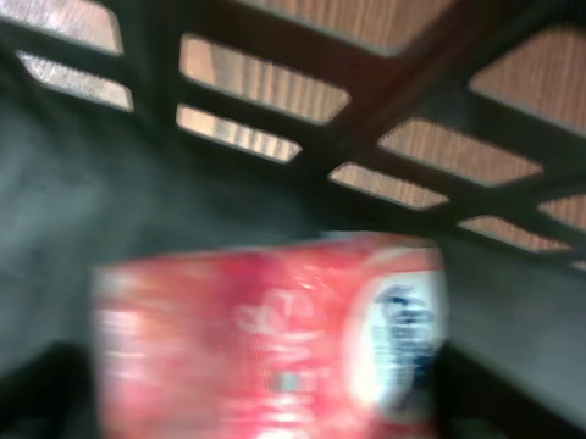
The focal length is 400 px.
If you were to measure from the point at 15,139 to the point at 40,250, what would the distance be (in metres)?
0.028

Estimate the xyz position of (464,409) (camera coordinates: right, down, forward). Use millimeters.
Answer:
(31, 34, 74)

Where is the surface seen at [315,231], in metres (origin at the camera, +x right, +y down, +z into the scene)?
(0.006, 0.003, 0.113)

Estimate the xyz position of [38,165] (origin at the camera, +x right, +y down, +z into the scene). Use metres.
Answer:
(-0.064, -0.014, 0.094)

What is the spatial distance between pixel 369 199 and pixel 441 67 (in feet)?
0.163

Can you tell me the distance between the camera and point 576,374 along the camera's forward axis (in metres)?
0.136

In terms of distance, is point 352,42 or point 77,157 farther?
point 77,157

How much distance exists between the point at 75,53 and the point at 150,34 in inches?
0.73

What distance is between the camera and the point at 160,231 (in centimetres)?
10.3

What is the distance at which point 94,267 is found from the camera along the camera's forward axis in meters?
0.098

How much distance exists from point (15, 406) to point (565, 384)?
154 millimetres

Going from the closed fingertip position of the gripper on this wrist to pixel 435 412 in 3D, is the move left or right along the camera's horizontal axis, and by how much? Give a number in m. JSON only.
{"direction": "right", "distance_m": 0.039}

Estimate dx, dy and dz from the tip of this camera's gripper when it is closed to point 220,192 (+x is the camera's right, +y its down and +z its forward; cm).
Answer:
(-1.0, -4.1, 1.1)

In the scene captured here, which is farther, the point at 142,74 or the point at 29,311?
the point at 29,311

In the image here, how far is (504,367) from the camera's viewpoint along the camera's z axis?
0.424 feet

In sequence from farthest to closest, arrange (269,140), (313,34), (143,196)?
(143,196) > (269,140) > (313,34)

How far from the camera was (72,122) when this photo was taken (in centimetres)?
9.2

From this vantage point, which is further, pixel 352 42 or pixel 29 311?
pixel 29 311

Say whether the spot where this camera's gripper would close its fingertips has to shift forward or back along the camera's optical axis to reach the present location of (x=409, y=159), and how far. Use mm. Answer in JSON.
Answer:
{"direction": "back", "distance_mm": 20}

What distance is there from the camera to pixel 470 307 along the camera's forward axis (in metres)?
0.126

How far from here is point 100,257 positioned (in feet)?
0.323

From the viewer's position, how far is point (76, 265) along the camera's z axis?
9.7 centimetres

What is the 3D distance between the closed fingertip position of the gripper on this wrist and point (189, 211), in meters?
0.041

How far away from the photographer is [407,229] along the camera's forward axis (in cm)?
11.2

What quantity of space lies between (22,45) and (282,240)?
0.239 feet

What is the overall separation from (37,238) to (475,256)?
0.121 metres

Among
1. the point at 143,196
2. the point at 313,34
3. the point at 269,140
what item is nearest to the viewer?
the point at 313,34
